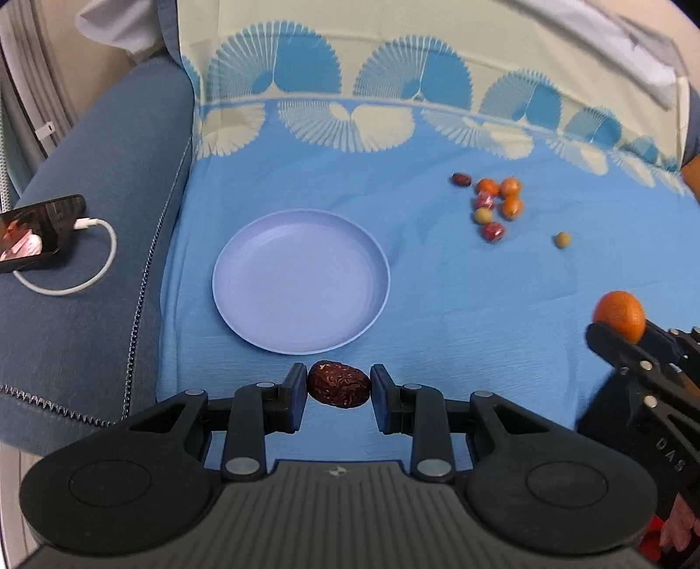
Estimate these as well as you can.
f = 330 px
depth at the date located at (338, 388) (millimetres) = 135
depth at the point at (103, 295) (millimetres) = 239
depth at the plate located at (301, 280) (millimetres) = 377
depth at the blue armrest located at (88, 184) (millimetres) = 256
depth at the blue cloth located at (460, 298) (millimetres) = 384
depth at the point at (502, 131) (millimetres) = 621
